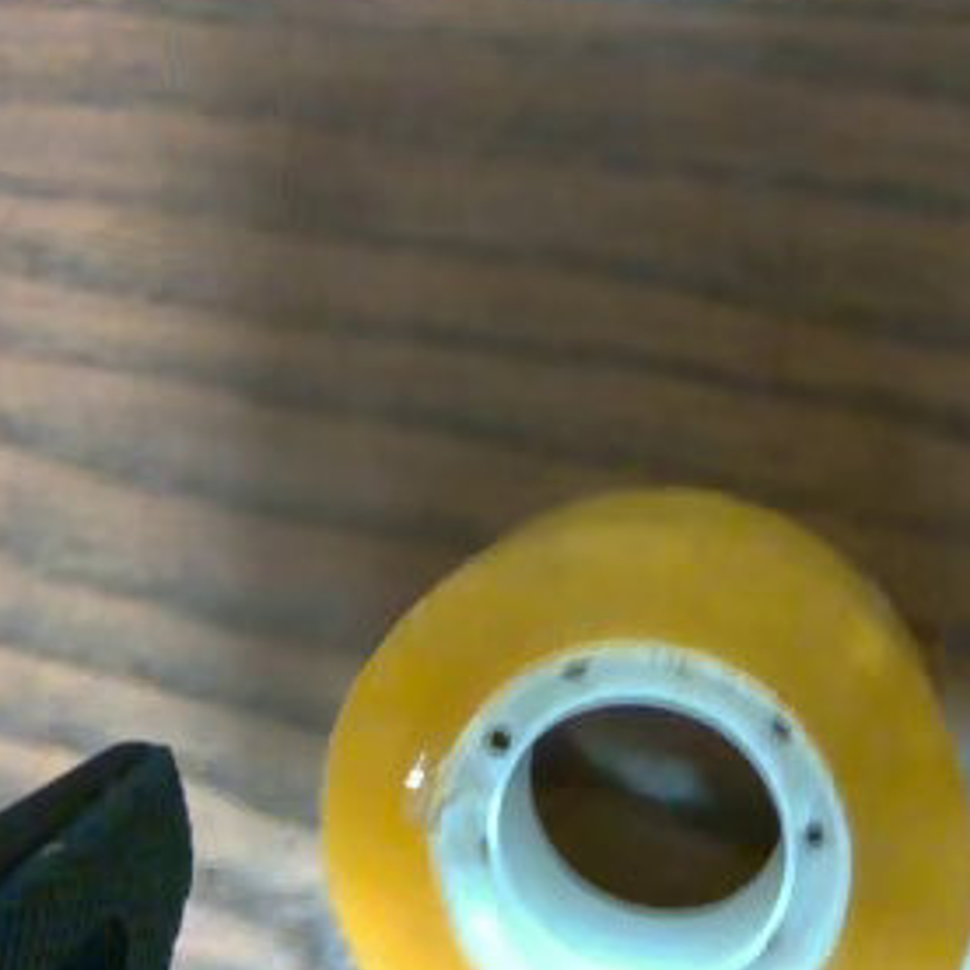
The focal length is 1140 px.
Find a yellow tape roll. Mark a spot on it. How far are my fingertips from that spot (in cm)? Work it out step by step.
Where the fingertips would meet: at (607, 814), depth ≈ 9.5 cm
Yellow tape roll: at (660, 590), depth ≈ 9.2 cm
Ahead = object depth − fingertip depth = 9.2 − 9.5 = -0.3 cm
Right of the fingertips ≈ 0.4 cm
Down from the fingertips ≈ -1.9 cm
Straight-line distance = √(ahead² + right² + down²) = √((-0.3)² + 0.4² + (-1.9)²) = 2.0 cm
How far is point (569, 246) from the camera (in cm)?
11.0
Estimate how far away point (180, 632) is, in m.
0.119
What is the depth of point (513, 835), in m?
0.098
